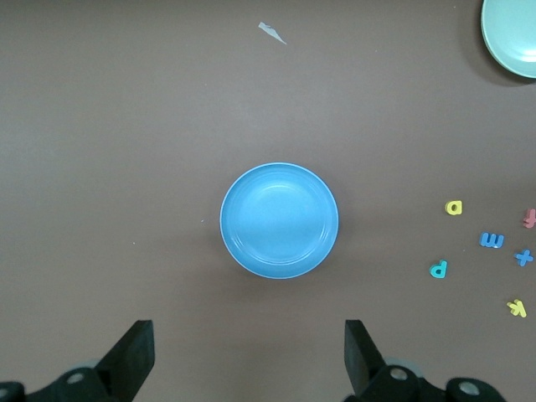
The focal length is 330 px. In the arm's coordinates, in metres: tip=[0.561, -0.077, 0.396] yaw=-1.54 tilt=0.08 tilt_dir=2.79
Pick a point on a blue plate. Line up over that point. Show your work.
Blue plate: at (280, 215)
Where the gripper would land: (271, 203)
Gap right in the picture: about 0.014 m
Gap up in the picture: about -0.020 m
Picture right, in the arm's axes = (cos(yaw), sin(yaw)) = (cos(-1.54), sin(-1.54)) = (0.031, -1.000)
Picture up, in the arm's axes = (-sin(yaw), cos(yaw)) = (1.000, 0.031)
Move = gap right * picture right + gap up * picture up = 0.014 * (0.031, -1.000) + (-0.020) * (1.000, 0.031) = (-0.020, -0.015) m
New position = tip + move = (0.561, -0.077) + (-0.020, -0.015) = (0.541, -0.092) m
Distance to move = sqrt((-0.020)^2 + (-0.015)^2) = 0.025 m
Already lined up (within 0.02 m)? 0.025 >= 0.02, so no
